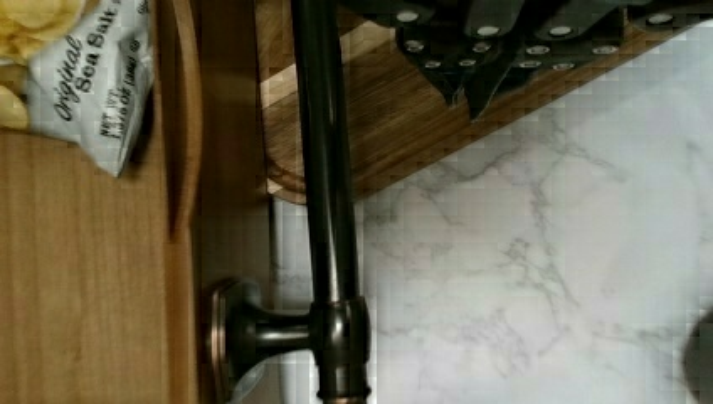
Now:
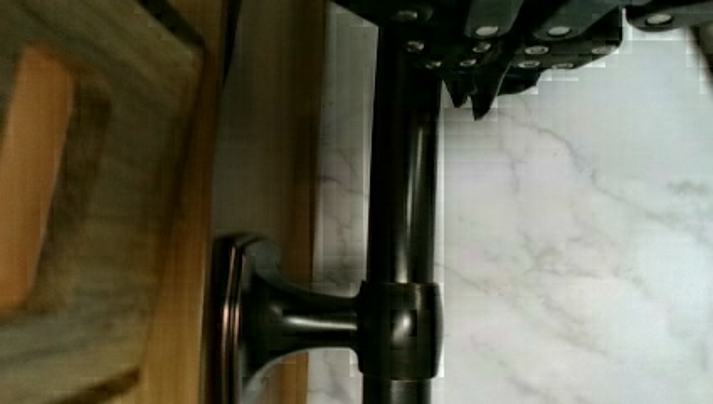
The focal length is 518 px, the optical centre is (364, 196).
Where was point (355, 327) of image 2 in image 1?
moved
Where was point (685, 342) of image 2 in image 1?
hidden
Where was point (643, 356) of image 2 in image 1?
hidden
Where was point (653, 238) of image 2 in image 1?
hidden
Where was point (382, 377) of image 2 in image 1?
moved
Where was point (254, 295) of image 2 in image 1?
moved
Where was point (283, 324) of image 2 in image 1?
moved
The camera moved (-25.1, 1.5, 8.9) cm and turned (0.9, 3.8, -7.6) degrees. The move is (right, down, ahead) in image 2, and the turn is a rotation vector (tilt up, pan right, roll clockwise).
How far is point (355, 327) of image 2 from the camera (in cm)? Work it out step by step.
Match in image 1: it moved, so can't triangulate
Depth ≈ 15.7 cm
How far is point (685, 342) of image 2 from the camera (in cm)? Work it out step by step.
Match in image 1: hidden, so can't triangulate
Depth ≈ 22.4 cm
